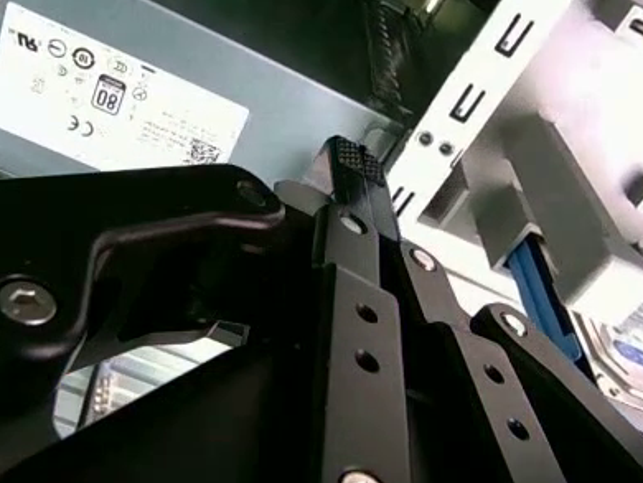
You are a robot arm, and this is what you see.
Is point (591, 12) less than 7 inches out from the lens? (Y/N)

N

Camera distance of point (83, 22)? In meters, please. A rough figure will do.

0.19

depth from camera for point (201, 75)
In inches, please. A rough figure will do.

8

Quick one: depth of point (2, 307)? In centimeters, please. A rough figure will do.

7

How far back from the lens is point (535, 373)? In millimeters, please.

110

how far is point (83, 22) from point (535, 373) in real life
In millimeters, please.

159

